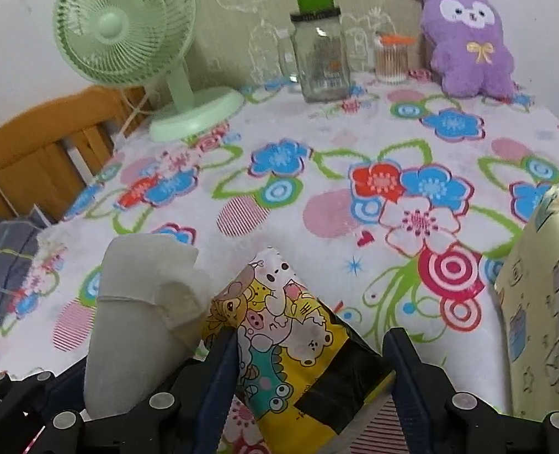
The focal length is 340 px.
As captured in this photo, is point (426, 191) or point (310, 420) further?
point (426, 191)

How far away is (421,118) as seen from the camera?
0.394 m

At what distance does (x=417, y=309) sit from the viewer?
0.209m

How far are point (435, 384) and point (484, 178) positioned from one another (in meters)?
0.276

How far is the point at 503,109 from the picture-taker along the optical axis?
383mm

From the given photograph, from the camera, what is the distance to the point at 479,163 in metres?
0.304

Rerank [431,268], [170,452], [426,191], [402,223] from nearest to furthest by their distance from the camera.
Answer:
1. [170,452]
2. [431,268]
3. [402,223]
4. [426,191]

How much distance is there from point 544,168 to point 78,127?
0.866 m

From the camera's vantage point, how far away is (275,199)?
0.331 meters

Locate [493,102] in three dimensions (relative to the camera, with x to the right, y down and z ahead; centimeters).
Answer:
(30.3, -18.8, 40.0)

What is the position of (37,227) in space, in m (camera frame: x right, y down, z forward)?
(-0.711, -0.012, 0.814)

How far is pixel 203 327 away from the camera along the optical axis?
0.124m

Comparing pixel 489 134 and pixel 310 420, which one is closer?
pixel 310 420

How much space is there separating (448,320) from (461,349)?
2.3cm

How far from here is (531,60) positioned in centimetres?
46.7

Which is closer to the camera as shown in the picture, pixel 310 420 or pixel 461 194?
pixel 310 420

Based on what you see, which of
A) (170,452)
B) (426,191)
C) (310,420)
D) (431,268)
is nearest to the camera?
(170,452)

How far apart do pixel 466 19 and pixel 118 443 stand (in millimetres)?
572

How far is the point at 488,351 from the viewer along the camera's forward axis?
17.2 cm

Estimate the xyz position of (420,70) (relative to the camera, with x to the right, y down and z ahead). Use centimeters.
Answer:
(24.6, -28.8, 52.9)

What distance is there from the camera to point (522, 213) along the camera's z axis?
9.54 inches

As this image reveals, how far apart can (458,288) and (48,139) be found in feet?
2.973

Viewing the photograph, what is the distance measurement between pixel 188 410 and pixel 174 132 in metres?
0.497
